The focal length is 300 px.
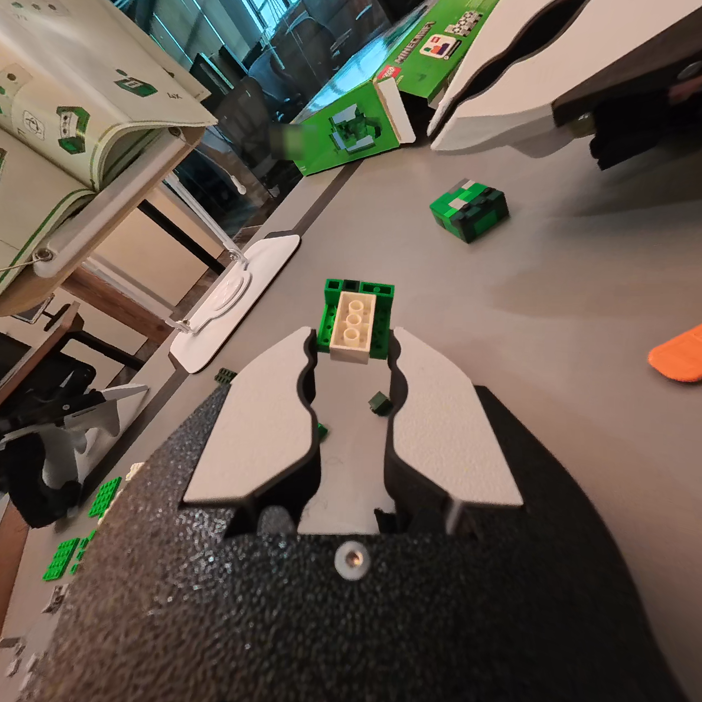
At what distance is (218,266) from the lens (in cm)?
145.1

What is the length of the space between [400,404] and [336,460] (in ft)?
0.287

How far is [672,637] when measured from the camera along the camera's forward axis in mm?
79

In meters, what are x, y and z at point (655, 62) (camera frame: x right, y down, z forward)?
(0.099, -0.094, 0.098)

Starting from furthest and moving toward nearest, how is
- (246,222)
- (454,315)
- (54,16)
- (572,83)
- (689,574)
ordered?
(246,222) > (54,16) > (454,315) > (572,83) > (689,574)

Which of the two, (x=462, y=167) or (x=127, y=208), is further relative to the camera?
(x=127, y=208)

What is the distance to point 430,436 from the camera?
0.252 ft

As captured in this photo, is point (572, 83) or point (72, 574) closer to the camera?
point (572, 83)

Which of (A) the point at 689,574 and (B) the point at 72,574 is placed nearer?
(A) the point at 689,574

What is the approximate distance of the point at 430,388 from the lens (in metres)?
0.092

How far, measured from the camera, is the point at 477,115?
5.30 inches

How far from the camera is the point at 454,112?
142 mm

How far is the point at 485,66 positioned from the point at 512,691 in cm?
19.8

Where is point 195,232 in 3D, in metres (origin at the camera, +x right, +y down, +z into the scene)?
(-1.739, -1.324, 3.365)

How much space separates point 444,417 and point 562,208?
175mm

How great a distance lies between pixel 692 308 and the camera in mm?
117

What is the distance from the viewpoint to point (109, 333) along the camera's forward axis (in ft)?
10.089

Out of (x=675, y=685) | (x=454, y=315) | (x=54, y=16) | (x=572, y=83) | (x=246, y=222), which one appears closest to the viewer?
(x=675, y=685)

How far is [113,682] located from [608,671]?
6.4 cm

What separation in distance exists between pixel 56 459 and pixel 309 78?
3.749 metres

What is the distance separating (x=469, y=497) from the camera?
6.3 centimetres

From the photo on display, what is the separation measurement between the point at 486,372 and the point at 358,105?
376 mm

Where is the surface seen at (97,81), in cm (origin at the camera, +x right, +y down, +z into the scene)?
(-23.4, -24.8, 27.7)
